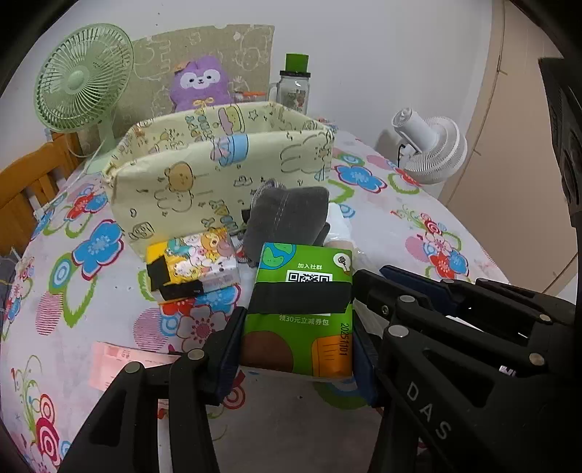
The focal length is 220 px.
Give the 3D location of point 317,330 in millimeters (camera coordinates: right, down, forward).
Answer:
(11, 34, 95)

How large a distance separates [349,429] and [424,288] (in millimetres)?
102

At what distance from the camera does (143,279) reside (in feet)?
0.55

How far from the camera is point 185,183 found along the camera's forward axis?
143mm

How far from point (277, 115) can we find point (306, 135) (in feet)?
0.41

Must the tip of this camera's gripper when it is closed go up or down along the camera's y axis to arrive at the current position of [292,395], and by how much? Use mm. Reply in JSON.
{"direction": "down", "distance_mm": 57}

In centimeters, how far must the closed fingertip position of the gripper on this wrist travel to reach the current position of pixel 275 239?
5.9

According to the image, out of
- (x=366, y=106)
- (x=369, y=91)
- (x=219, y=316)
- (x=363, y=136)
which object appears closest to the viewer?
(x=219, y=316)

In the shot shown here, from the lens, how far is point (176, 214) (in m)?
0.16

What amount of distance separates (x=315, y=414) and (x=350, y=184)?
0.929 feet

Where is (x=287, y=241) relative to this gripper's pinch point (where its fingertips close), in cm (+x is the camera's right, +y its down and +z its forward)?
(-0.4, -4.4, 3.4)

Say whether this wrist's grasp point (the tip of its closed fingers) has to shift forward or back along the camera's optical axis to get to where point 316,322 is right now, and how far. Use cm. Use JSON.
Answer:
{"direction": "back", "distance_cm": 3.3}

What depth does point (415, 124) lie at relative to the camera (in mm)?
542

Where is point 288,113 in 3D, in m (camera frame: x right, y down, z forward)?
(-0.006, -0.167, 0.227)

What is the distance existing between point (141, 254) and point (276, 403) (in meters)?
0.17

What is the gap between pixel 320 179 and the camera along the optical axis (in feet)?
0.68

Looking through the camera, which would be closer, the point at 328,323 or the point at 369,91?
the point at 328,323

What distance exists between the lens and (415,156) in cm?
64.1

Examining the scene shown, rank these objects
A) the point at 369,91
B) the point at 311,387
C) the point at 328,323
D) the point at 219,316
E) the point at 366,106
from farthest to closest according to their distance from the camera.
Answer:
1. the point at 366,106
2. the point at 369,91
3. the point at 219,316
4. the point at 311,387
5. the point at 328,323

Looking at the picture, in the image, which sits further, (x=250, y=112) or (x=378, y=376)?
(x=250, y=112)

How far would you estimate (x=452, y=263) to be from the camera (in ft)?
0.72

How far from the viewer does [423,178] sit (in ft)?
2.11

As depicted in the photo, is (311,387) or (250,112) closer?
(311,387)

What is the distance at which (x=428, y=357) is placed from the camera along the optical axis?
54 mm

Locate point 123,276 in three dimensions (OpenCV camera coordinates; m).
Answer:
(-0.162, 0.021, 0.168)

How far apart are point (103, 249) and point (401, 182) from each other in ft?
1.45
